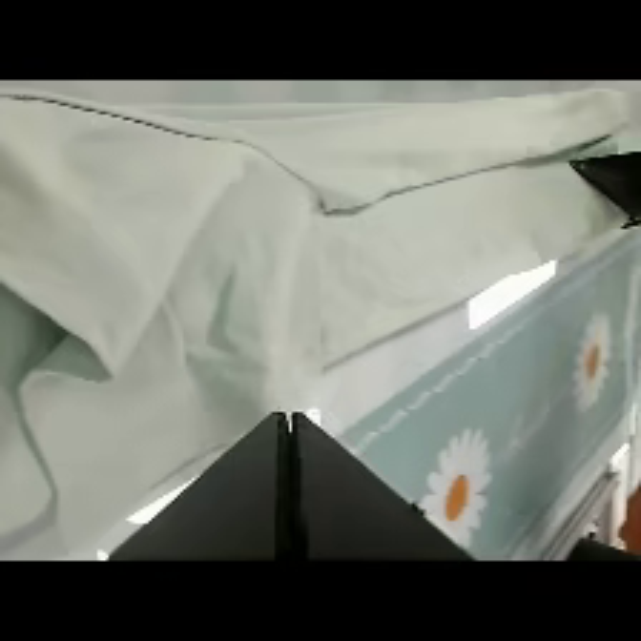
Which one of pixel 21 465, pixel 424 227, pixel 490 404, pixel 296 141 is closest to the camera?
pixel 21 465

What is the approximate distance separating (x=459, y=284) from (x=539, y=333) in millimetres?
195

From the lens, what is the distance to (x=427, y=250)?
1.523ft

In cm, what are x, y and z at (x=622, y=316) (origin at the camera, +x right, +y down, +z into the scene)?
(39.0, -1.9, 82.9)

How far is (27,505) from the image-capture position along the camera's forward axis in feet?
0.900

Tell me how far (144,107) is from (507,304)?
393 millimetres

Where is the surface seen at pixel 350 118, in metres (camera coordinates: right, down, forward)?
(0.029, -0.119, 0.385)

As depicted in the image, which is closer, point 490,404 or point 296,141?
point 296,141

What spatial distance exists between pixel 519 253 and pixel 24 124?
1.377ft

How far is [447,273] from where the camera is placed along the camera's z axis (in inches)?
19.05

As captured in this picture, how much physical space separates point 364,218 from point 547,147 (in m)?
0.250

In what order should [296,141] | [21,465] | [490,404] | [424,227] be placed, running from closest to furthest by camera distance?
1. [21,465]
2. [296,141]
3. [424,227]
4. [490,404]

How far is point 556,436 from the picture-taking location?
28.31 inches

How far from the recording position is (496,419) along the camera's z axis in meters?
0.605

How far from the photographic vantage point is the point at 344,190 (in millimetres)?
389

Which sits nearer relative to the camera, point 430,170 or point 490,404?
point 430,170

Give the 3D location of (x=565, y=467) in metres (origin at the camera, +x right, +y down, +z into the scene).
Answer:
(0.291, 0.149, 0.751)

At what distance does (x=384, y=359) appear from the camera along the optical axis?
455mm

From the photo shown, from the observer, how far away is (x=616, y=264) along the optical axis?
2.588ft

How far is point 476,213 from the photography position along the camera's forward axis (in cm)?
50.5

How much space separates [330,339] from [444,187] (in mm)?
149

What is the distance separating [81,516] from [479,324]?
0.361m
